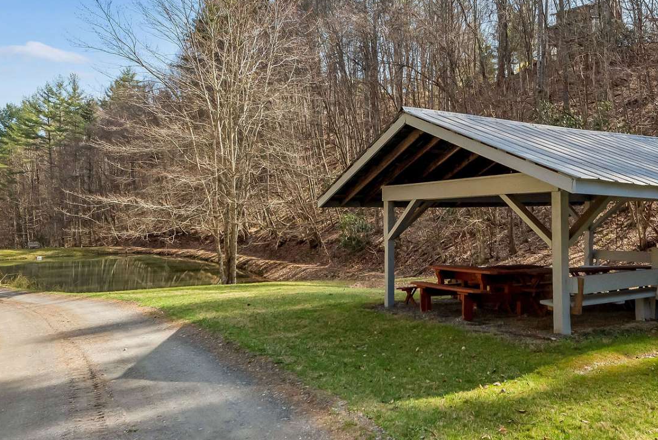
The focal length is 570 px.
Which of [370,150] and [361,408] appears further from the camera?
[370,150]

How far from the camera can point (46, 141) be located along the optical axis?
5330cm

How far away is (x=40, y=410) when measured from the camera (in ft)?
21.0

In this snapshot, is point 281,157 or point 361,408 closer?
point 361,408

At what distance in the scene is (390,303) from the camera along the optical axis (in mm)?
10724

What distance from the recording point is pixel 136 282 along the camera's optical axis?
24.6 m

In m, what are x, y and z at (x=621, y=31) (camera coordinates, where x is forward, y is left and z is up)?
(20.49, -10.91, 7.04)

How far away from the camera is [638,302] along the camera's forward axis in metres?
8.94

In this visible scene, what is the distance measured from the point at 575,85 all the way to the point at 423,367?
18005mm

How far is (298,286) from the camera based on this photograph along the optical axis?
16946 millimetres

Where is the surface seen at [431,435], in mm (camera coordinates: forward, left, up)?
(5017, -876, -1804)

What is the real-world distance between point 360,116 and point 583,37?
36.0 ft

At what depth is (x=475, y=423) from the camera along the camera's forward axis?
17.1 feet

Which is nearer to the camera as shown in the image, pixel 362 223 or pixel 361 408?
pixel 361 408

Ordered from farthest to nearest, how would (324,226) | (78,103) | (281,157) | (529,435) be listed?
(78,103) > (324,226) > (281,157) > (529,435)

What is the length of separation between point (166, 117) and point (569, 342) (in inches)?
641

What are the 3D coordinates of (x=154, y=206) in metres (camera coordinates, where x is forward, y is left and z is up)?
(18.11, 5.46, 0.46)

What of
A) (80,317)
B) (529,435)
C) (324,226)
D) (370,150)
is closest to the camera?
(529,435)

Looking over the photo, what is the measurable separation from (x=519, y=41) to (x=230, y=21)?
39.9 ft

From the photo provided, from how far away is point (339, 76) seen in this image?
2888 cm

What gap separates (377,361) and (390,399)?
1.47 m

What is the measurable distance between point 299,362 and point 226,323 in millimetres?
3107

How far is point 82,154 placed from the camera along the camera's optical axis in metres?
49.3
